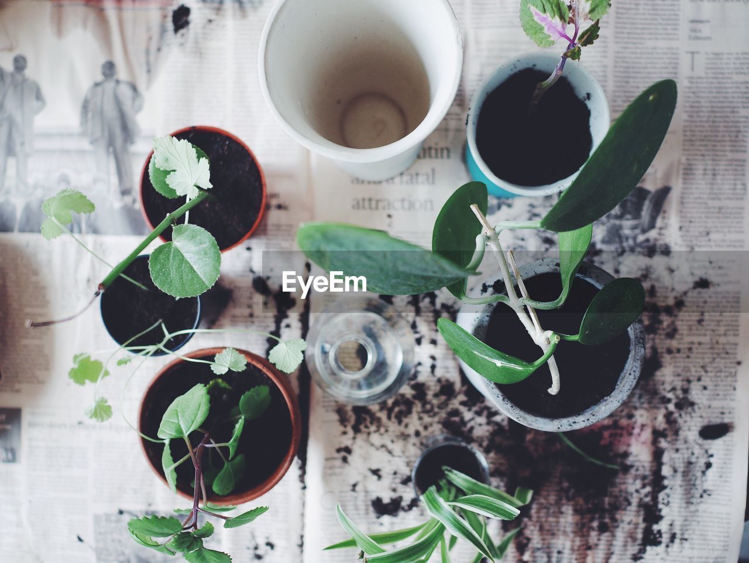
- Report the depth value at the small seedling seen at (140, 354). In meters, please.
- It's about 0.539 m away.
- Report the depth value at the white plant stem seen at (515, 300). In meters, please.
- It's about 0.440 m away.
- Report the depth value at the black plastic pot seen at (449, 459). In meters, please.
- It's about 0.580 m away.
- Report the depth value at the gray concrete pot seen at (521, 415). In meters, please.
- It's about 0.482 m away.
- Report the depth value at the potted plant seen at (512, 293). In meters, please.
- It's about 0.444 m away.
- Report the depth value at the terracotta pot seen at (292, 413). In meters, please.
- It's about 0.536 m away.
